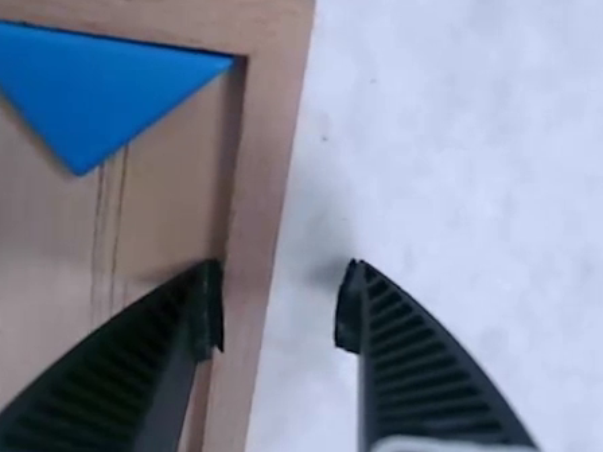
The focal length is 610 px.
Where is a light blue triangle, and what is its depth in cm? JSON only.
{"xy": [88, 92], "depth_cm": 10.4}
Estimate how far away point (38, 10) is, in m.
0.099
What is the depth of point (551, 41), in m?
0.104
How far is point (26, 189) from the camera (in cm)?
11.6
